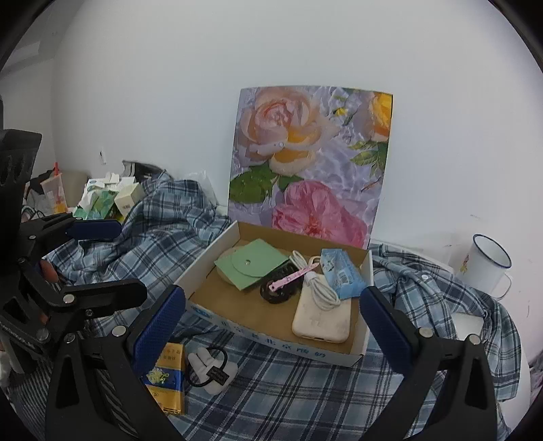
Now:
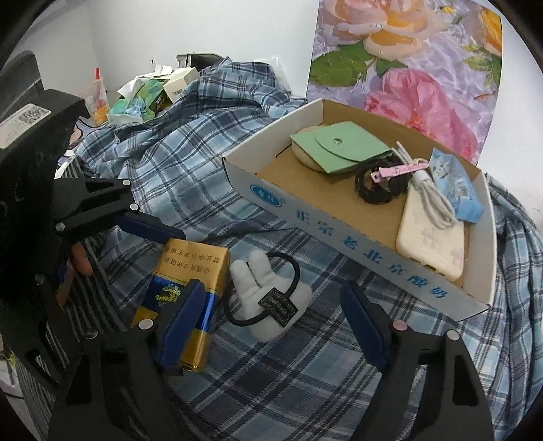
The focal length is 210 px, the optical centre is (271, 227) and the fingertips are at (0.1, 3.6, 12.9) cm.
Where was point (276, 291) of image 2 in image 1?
[215, 367]
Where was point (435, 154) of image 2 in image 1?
[323, 254]
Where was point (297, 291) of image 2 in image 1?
[227, 366]
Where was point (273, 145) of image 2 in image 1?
[203, 270]
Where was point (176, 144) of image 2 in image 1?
[132, 263]
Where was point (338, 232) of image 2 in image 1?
[246, 332]
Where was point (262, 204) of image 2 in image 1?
[200, 315]
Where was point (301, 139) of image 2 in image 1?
[222, 265]
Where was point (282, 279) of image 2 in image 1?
[218, 360]
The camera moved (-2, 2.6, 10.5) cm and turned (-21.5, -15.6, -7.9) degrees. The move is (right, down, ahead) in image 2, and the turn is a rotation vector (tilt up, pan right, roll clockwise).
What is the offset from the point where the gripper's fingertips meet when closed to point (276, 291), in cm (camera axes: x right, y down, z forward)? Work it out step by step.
Same point in image 1: (215, 367)
Lens distortion: too large to triangulate
Estimated depth: about 11.3 cm
Right of the camera: about 0.3 cm
Down from the camera: about 3.6 cm
From the fingertips = (right, down, depth) - fingertips = (0.3, 3.6, 11.3) - (0.1, 3.6, 12.9) = (0.2, 0.0, -1.6) cm
Between the fingers? yes
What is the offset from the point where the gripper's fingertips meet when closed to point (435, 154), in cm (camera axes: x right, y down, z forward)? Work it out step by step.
Same point in image 1: (323, 254)
Lens distortion: too large to triangulate
Estimated depth: about 16.5 cm
Right of the camera: about 17.8 cm
Down from the camera: about -7.9 cm
From the fingertips = (right, down, depth) - fingertips = (17.8, -7.9, 16.5) - (0.1, 3.6, 12.9) = (17.7, -11.5, 3.6) cm
Between the fingers? no
